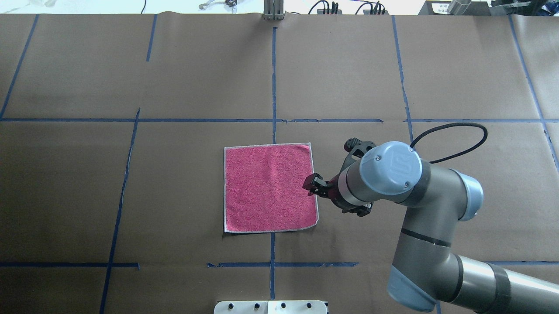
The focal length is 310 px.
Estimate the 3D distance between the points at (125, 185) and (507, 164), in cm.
105.8
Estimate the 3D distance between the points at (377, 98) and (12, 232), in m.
1.048
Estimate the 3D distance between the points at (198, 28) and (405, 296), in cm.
96.6
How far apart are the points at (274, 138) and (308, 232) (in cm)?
27.9
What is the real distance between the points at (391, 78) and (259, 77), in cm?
41.3
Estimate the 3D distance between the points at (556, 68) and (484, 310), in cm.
93.2
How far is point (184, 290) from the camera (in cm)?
73.4
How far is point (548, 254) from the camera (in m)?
0.771
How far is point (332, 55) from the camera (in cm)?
98.1
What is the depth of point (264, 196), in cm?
81.5
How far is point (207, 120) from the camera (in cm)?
89.4
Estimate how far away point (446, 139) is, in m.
0.883
